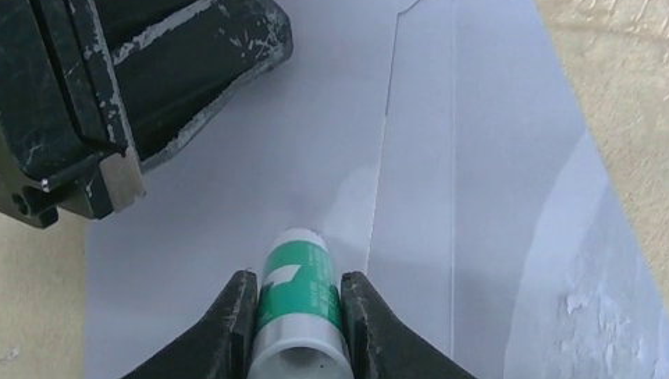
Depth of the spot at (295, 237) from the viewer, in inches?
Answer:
About 6.4 inches.
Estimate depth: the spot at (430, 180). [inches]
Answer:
About 7.2 inches.
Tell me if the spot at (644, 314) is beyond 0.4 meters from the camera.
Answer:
No.
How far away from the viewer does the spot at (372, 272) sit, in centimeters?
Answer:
About 18.0 centimeters.
